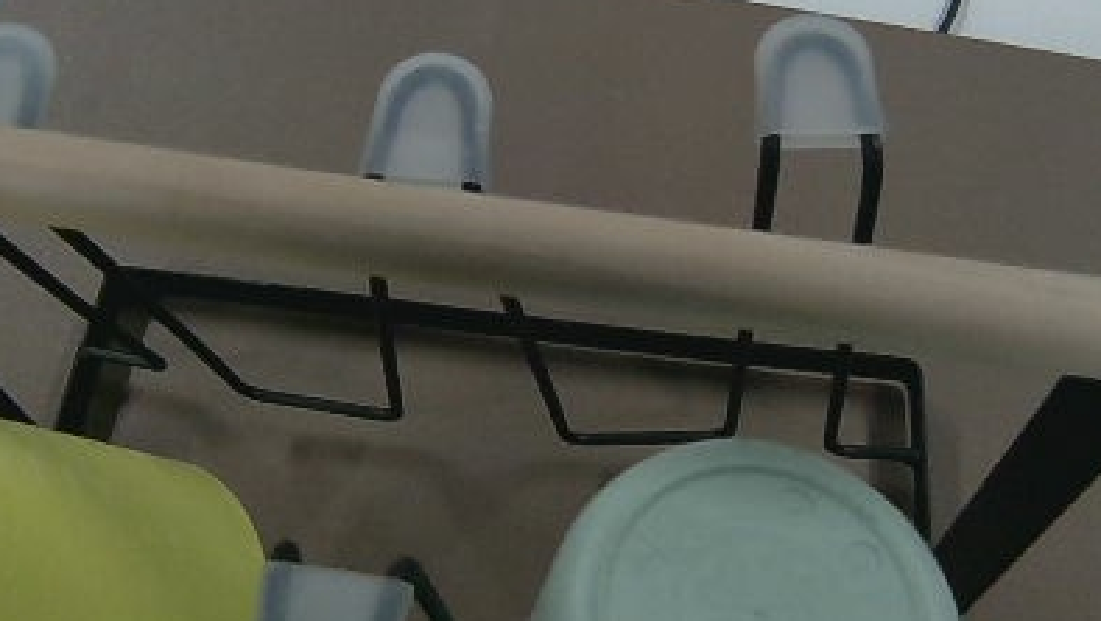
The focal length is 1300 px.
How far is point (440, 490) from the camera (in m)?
0.345
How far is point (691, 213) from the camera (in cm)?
38.5
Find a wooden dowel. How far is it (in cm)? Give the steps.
Position in the image: (624, 269)
Edge pixels: (393, 276), (406, 185)
Size in pixels = sqrt((406 - 393)**2 + (276 - 185)**2) = 92 px
Physical size ~ 1.3 cm
Depth = focal length * physical size / size in pixels = 1300 * 1.3 / 92 = 18.4 cm
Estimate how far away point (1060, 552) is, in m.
0.334
